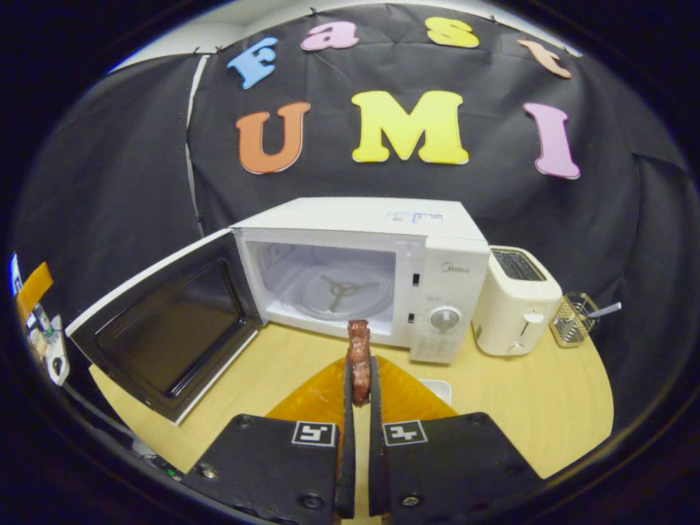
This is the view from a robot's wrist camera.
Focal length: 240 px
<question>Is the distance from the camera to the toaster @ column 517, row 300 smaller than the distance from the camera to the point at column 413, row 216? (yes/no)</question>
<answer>yes</answer>
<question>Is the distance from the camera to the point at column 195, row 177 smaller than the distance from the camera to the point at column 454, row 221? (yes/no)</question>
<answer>no</answer>
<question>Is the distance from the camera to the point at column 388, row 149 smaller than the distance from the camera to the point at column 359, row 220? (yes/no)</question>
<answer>no</answer>
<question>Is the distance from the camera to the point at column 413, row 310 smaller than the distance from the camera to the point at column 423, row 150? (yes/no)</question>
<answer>yes</answer>
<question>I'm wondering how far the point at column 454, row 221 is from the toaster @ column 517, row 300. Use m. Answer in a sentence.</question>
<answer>The actual distance between the toaster @ column 517, row 300 and the point at column 454, row 221 is close to 0.186 meters.</answer>
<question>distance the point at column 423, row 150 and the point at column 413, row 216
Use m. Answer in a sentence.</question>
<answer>A string stretched from the point at column 423, row 150 to the point at column 413, row 216 would measure 0.351 meters.</answer>
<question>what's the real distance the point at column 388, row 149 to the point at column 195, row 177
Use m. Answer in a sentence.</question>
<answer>The segment joining the point at column 388, row 149 and the point at column 195, row 177 has a length of 0.796 meters.</answer>
